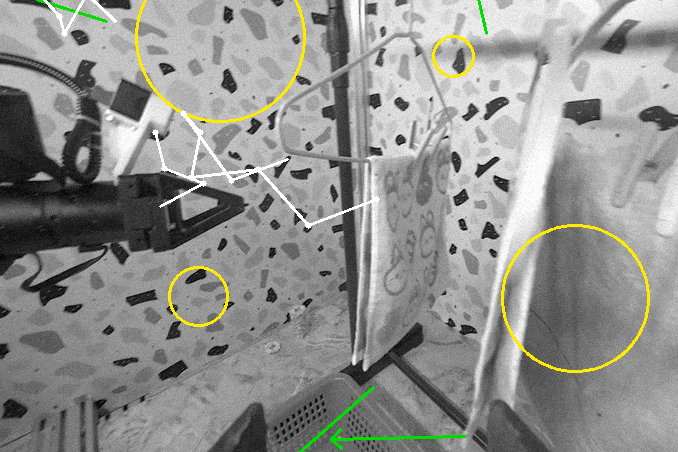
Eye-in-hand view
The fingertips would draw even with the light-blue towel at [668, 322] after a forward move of 10.0 cm.
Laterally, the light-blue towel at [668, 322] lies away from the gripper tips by 18.7 cm right.
